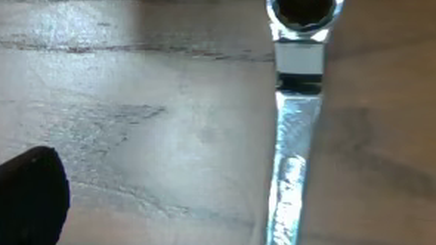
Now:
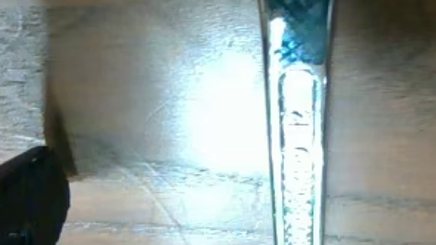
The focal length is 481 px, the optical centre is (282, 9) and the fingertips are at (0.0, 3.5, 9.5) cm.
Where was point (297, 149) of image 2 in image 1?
[285, 203]
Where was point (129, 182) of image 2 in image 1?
[163, 220]
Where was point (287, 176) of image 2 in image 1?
[277, 221]
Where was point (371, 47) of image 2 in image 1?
[334, 141]
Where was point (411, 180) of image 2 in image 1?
[355, 227]
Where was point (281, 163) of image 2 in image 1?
[274, 212]
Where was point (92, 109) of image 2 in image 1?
[147, 171]
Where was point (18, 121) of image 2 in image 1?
[95, 176]
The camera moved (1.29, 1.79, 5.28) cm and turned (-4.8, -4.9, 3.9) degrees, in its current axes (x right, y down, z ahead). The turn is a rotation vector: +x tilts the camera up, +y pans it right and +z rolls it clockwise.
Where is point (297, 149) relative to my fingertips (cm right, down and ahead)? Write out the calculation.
In image 1: (285, 203)
Lens distortion: small
Without the rotation = (285, 203) rotated by (4.8, 4.9, -3.9) degrees = (337, 156)
Shift in x = 337 − 297 = 40 px
Pixels from centre = 337 − 282 = 55 px
Depth = (focal length × move right − pixels from centre × move ahead) ÷ shift = (481 × 1.29 − 55 × 5.28) ÷ 40 = (620.49 − 290.4) ÷ 40 = 330.09 ÷ 40 = 8.3 cm
Right of the camera = (x − centre x) × depth ÷ focal length = (297 − 282) × 8.3 ÷ 481 = 0.3 cm
Down from the camera = (y − centre y) × depth ÷ focal length = (149 − 9) × 8.3 ÷ 481 = 2.4 cm
From the fingertips = (right, down, depth) − fingertips = (0.3, 2.4, 8.3) − (0.0, 3.5, 9.5) = (0.3, -1.1, -1.2) cm
Between the fingers? maybe
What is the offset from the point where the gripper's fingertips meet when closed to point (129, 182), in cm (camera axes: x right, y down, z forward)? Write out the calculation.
In image 1: (163, 220)
Lens distortion: small
Without the rotation = (163, 220) rotated by (4.8, 4.9, -3.9) degrees = (221, 176)
Shift in x = 221 − 129 = 92 px
Pixels from centre = 221 − 282 = -61 px
Depth = (focal length × move right − pixels from centre × move ahead) ÷ shift = (481 × 1.29 − (-61) × 5.28) ÷ 92 = (620.49 − (-322.08)) ÷ 92 = 942.57 ÷ 92 = 10.2 cm
Right of the camera = (x − centre x) × depth ÷ focal length = (129 − 282) × 10.2 ÷ 481 = -3.2 cm
Down from the camera = (y − centre y) × depth ÷ focal length = (182 − 9) × 10.2 ÷ 481 = 3.7 cm
From the fingertips = (right, down, depth) − fingertips = (-3.2, 3.7, 10.2) − (0.0, 3.5, 9.5) = (-3.2, 0.2, 0.7) cm
Between the fingers? maybe
